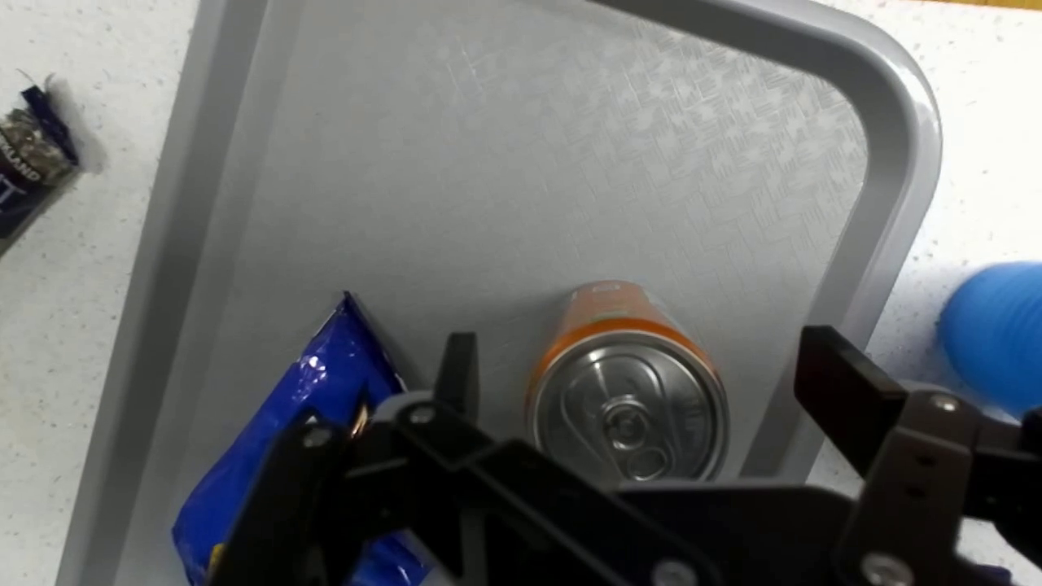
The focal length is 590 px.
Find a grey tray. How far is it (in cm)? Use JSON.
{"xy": [443, 155], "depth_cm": 26.0}
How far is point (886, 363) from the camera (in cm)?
25.3
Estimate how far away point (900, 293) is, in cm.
24.9
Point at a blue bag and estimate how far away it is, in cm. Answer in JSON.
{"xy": [342, 367], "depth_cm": 25.0}
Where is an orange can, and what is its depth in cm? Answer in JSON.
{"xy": [623, 397], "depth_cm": 15.9}
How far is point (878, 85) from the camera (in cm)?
22.9
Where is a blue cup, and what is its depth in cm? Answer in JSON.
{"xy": [989, 332], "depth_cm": 21.7}
